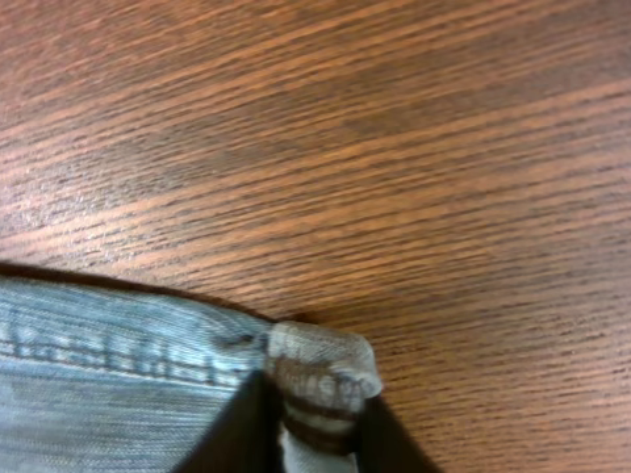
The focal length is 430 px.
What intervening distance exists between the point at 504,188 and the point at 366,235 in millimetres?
31

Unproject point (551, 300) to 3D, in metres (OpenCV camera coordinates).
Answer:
(0.052, 0.014, 0.093)

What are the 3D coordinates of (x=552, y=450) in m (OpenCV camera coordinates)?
(0.056, 0.050, 0.100)

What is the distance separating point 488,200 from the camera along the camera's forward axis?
90mm

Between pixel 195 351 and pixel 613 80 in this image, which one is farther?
pixel 195 351

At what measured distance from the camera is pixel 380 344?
9.9cm

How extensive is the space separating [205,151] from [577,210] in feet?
0.265

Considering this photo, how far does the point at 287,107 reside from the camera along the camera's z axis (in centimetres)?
9.1

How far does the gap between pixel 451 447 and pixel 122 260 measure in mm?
91

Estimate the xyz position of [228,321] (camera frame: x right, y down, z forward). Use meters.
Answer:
(-0.021, 0.020, 0.101)

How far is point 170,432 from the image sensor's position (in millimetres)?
114

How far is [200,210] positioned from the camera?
0.321 feet

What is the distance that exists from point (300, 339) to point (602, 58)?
8.5cm

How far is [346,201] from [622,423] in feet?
0.266

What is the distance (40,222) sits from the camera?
10.3 cm

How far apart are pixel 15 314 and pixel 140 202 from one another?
0.046 metres

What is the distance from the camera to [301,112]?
0.091 m

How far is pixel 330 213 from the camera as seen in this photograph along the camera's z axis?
0.311 ft

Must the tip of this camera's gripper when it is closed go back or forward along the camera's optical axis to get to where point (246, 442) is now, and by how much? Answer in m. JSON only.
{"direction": "back", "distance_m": 0.031}

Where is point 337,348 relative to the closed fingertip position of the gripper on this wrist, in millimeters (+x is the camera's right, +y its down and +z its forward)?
(5, -9, 0)

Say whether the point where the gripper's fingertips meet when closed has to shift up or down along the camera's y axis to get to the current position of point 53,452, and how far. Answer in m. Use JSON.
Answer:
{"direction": "down", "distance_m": 0.027}

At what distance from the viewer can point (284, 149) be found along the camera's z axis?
0.093 meters

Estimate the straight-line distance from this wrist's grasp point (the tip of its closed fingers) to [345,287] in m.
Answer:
0.024
